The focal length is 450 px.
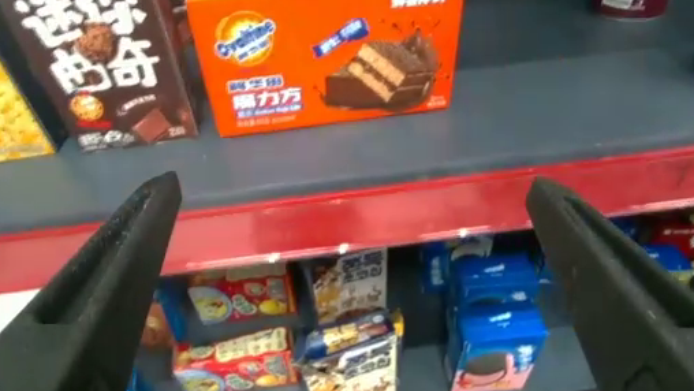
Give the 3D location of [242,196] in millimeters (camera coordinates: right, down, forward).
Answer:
(-68, 1, 291)

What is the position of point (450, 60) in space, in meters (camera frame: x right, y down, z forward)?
(0.072, -0.095, 0.329)

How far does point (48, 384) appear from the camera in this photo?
64mm

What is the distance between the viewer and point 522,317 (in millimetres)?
543

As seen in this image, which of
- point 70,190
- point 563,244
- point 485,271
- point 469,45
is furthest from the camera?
point 485,271

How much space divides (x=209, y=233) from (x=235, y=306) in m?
0.38

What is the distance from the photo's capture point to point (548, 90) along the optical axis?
0.38 m

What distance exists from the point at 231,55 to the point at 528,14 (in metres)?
0.33

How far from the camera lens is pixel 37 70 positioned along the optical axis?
28.3 centimetres

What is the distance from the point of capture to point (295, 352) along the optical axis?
497 millimetres

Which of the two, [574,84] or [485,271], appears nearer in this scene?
[574,84]

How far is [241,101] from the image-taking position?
31.5cm

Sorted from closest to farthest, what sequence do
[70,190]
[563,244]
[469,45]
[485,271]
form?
[563,244] < [70,190] < [469,45] < [485,271]

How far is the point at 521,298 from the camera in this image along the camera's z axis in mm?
562

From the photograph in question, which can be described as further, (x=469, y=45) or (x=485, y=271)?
(x=485, y=271)

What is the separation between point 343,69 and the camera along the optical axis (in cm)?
31.7

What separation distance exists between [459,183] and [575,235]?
7.92 inches

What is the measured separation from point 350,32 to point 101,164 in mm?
199

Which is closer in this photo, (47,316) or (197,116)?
(47,316)

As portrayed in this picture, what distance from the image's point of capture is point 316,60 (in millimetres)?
309

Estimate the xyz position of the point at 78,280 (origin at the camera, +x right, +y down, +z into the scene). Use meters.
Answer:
(-0.052, 0.016, 0.083)

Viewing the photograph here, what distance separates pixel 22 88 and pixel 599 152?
39.5 cm

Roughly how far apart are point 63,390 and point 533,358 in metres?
0.59
